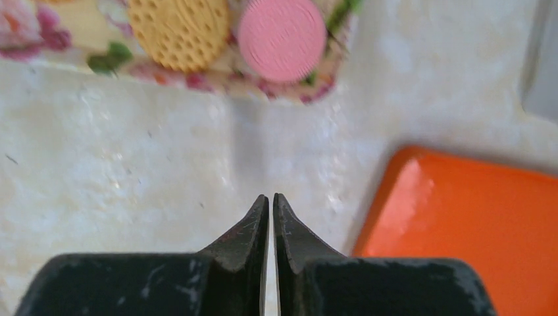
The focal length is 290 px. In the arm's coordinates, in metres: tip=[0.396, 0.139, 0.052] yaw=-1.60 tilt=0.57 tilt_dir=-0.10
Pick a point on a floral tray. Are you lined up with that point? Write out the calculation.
Floral tray: pixel (70, 34)
Going straight down, the gripper lands at: (270, 177)
Offset right in the picture ≈ -0.100 m
Offset up in the picture ≈ 0.082 m
Picture right, in the arm's axes = (cos(yaw), sin(yaw)) = (cos(-1.60), sin(-1.60)) = (-0.029, -1.000)
Picture up, in the arm's axes = (-sin(yaw), cos(yaw)) = (1.000, -0.029)
Move = offset right * picture right + offset up * picture up = -0.100 * (-0.029, -1.000) + 0.082 * (1.000, -0.029) = (0.085, 0.098) m
Target = tip + move = (0.396, 0.139) + (0.085, 0.098) = (0.481, 0.237) m
Length of the move = sqrt(0.085^2 + 0.098^2) = 0.130 m
Lined up (within 0.02 m)? 0.130 >= 0.02, so no
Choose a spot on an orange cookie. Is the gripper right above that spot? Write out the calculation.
Orange cookie: pixel (179, 26)
Going straight down, the gripper lands at: (270, 177)
Offset right in the picture ≈ -0.043 m
Offset up in the picture ≈ 0.085 m
Picture right, in the arm's axes = (cos(yaw), sin(yaw)) = (cos(-1.60), sin(-1.60)) = (-0.029, -1.000)
Picture up, in the arm's axes = (-sin(yaw), cos(yaw)) = (1.000, -0.029)
Move = offset right * picture right + offset up * picture up = -0.043 * (-0.029, -1.000) + 0.085 * (1.000, -0.029) = (0.086, 0.041) m
Target = tip + move = (0.396, 0.139) + (0.086, 0.041) = (0.482, 0.180) m
Length of the move = sqrt(0.086^2 + 0.041^2) = 0.095 m
Lined up (within 0.02 m)? 0.095 >= 0.02, so no
